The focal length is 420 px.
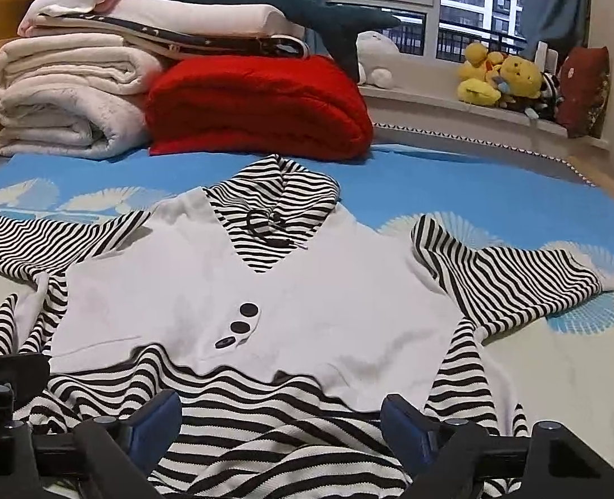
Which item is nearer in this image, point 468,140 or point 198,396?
point 198,396

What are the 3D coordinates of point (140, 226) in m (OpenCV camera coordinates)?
(-0.251, -0.040, 0.607)

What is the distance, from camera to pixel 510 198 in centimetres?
89.2

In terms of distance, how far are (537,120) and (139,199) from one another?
1305 mm

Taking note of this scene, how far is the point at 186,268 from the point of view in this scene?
539 millimetres

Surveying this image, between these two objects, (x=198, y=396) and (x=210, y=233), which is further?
(x=210, y=233)

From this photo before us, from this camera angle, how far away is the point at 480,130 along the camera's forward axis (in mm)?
1350

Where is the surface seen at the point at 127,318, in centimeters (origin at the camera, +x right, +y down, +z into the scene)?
(-19.7, 7.2, 42.9)

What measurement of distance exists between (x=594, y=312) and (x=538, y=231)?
270 millimetres

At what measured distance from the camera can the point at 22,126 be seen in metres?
1.026

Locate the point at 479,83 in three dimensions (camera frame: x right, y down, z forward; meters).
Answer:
(0.604, -0.595, 1.314)

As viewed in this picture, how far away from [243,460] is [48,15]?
50.73 inches

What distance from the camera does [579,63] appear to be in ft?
3.918

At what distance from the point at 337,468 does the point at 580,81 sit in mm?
1541

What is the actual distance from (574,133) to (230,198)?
1279 millimetres

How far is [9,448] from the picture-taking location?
6.2cm

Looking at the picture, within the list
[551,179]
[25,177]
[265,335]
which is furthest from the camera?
[551,179]

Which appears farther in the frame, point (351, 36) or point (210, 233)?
point (351, 36)

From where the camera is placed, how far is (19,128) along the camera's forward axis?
3.387ft

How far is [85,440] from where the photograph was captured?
0.072 meters

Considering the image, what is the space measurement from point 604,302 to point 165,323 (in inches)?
24.65

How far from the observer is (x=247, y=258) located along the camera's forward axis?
0.570 metres

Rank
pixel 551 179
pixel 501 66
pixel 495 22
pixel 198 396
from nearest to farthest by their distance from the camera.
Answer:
pixel 198 396
pixel 551 179
pixel 501 66
pixel 495 22
